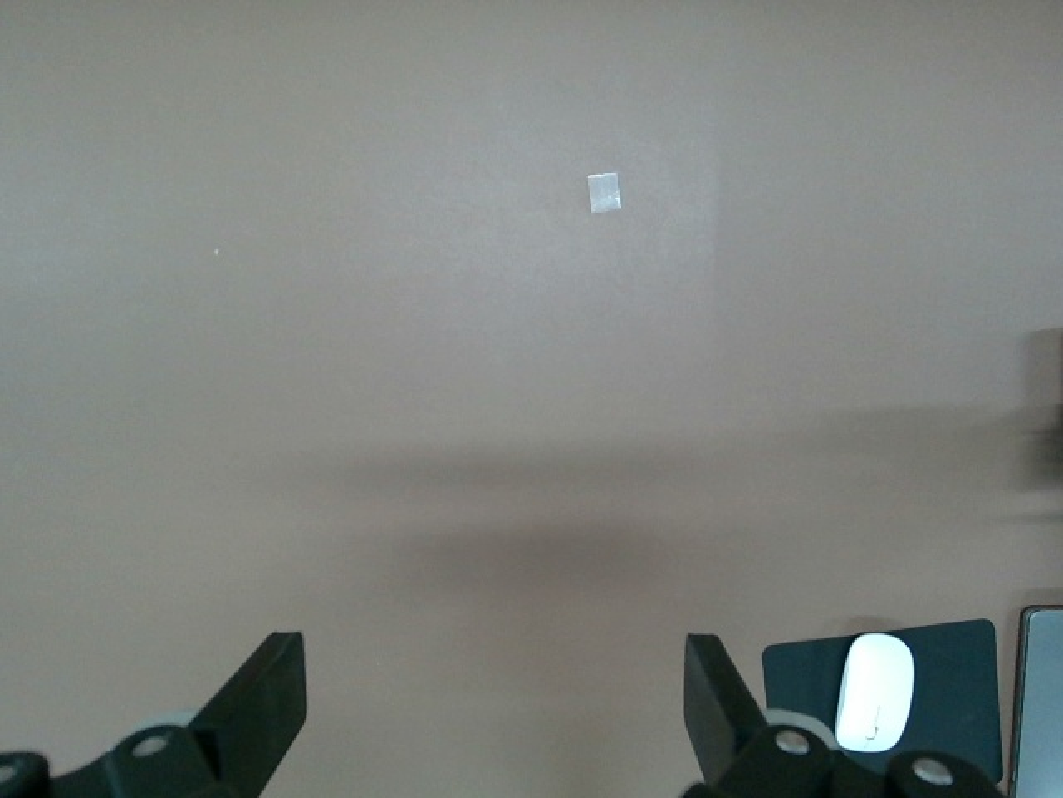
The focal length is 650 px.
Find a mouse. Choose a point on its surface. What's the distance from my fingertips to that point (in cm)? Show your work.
Where the fingertips would meet: pixel (496, 649), depth ≈ 16.4 cm
Mouse: pixel (874, 692), depth ≈ 55.5 cm
Forward = object depth − fingertip depth = 55.5 − 16.4 = 39.1 cm
Right of the fingertips ≈ 30.4 cm
Down from the fingertips ≈ 18.7 cm
Distance = √(forward² + right² + down²) = √(39.1² + 30.4² + 18.7²) = 52.9 cm
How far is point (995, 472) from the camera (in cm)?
54.6
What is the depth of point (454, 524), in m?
0.566
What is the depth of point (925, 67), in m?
0.500
